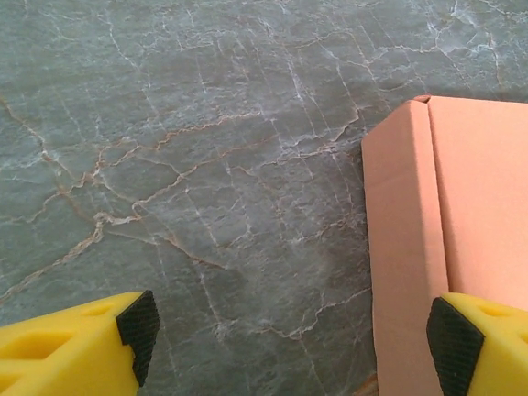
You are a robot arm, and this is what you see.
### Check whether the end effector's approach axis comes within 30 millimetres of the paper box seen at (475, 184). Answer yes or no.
No

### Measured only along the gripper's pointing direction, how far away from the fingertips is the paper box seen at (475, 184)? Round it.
Approx. 3 centimetres

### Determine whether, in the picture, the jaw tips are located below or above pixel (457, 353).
Above

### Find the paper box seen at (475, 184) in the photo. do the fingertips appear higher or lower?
Lower

